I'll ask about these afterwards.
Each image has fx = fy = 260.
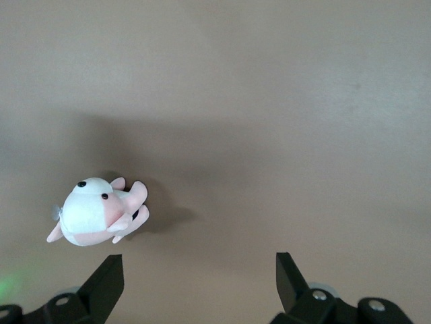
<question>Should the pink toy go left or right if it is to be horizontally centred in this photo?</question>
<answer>right</answer>
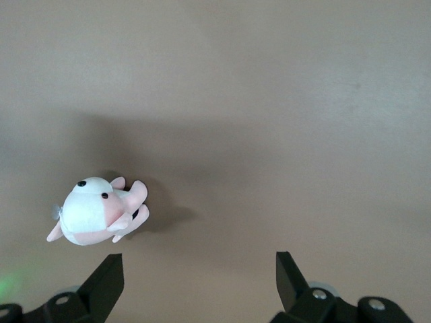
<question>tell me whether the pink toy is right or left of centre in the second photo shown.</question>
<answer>left</answer>
